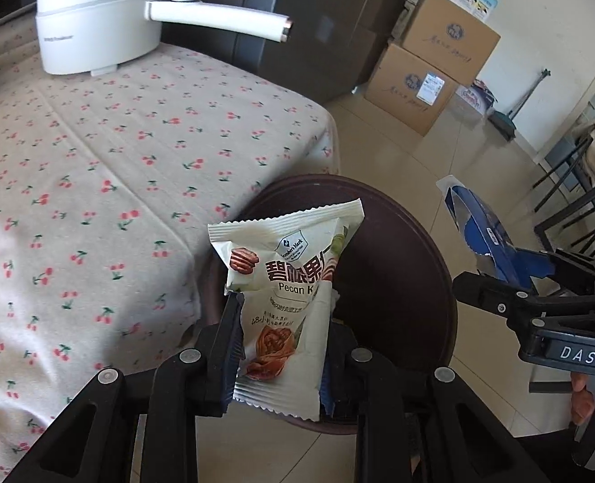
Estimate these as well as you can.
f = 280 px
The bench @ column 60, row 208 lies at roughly 0.156 m from the camera.
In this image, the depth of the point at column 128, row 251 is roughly 0.159 m.
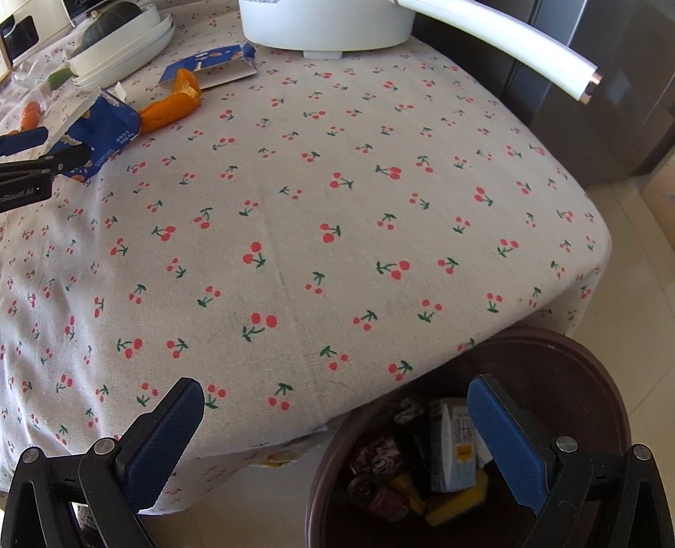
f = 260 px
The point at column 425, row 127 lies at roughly 0.205 m from the camera.
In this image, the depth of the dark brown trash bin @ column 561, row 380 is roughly 0.203 m.
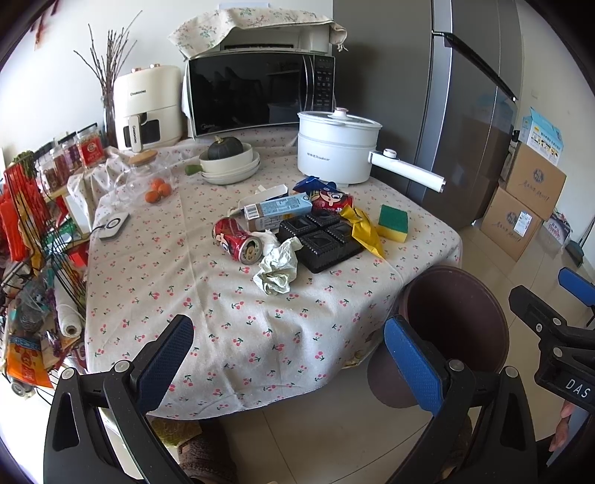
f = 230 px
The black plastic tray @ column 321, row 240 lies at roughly 0.339 m from the camera.
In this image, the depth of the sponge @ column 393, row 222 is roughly 0.403 m.
